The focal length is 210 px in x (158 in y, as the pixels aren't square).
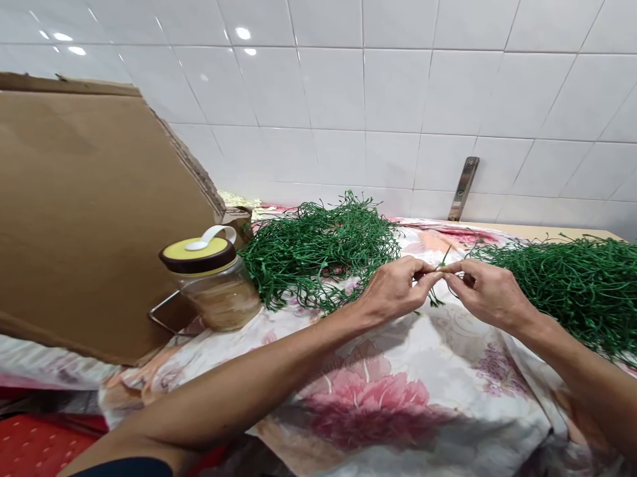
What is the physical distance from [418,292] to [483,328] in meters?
0.16

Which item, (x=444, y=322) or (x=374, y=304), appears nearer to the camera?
(x=374, y=304)

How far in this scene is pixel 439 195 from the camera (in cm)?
59.6

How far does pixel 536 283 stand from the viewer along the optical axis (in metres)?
0.28

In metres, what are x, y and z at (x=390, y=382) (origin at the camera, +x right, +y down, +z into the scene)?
(0.087, 0.236, 0.252)

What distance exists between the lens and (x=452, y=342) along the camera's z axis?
0.884 feet

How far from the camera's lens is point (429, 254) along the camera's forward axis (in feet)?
1.49

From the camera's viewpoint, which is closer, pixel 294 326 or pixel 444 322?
pixel 444 322

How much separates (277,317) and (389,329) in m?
0.18

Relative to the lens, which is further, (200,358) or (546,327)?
(200,358)

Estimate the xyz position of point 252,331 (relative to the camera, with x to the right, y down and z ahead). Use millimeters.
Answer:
(-89, 182, 369)

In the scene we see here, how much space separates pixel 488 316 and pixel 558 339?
0.07 metres

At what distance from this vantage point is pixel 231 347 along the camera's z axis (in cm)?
35.2

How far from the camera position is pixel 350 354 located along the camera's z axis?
301 millimetres

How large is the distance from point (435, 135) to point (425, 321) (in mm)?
580

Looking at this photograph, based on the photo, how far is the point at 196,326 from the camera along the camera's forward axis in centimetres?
42.5

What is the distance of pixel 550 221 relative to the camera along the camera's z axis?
50.9cm

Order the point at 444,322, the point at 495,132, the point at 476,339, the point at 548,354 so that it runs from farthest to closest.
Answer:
1. the point at 495,132
2. the point at 444,322
3. the point at 476,339
4. the point at 548,354

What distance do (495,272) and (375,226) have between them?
306 millimetres

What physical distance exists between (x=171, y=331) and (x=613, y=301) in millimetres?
658

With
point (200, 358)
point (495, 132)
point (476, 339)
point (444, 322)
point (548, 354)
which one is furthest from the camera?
point (495, 132)

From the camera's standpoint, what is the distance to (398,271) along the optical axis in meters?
0.25

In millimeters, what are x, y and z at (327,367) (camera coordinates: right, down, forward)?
(14, 224, 294)
